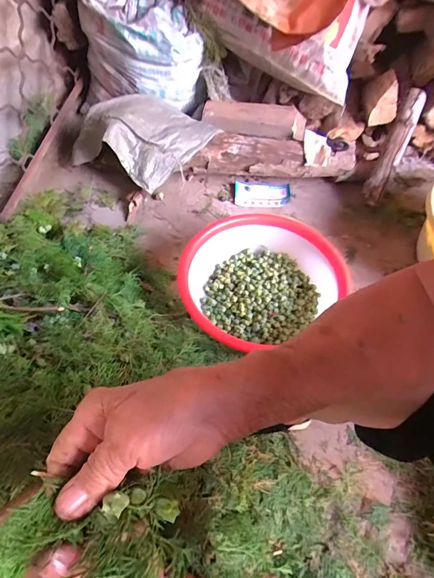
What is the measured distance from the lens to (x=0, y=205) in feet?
3.158

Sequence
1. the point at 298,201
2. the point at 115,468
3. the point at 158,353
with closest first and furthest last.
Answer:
the point at 115,468 < the point at 158,353 < the point at 298,201

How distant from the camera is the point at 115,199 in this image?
3.346 ft

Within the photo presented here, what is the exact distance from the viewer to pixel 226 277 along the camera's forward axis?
0.870 metres

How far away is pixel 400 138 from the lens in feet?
3.356

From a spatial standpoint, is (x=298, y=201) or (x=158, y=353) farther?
(x=298, y=201)

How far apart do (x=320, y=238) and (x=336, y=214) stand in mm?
255

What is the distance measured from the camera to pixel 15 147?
1.009 metres

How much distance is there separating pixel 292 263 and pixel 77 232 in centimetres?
54.6

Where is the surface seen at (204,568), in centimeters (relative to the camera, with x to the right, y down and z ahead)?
(-1.8, 40.1, 51.3)

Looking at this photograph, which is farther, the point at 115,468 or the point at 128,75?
the point at 128,75

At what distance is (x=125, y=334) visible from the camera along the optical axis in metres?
0.618

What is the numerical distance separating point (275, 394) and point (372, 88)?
113.4cm

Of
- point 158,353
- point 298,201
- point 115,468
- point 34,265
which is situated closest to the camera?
point 115,468

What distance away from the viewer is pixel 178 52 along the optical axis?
91.5 centimetres

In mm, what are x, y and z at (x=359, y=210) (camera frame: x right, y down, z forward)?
(411, -227, 1031)

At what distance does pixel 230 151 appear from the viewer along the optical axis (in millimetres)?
968

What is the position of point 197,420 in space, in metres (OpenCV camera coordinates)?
(-0.011, 0.076, 0.207)

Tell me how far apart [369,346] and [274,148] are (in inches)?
32.89

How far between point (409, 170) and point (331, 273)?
1.715 ft

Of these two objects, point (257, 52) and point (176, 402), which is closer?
point (176, 402)

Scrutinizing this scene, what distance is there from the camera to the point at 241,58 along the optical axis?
1053 millimetres

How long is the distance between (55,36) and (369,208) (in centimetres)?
103.4
